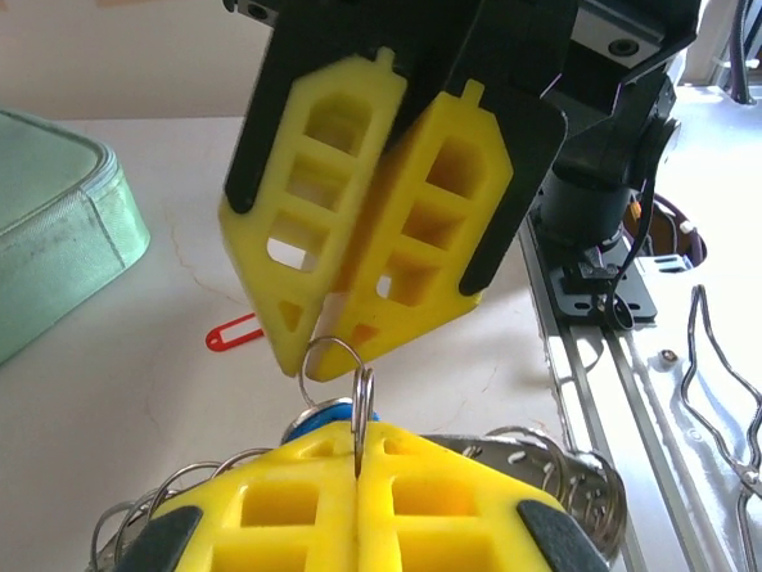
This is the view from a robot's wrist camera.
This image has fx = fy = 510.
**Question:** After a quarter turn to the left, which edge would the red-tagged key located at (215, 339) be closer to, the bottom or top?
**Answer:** bottom

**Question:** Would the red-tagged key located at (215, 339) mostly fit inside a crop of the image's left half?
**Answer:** yes

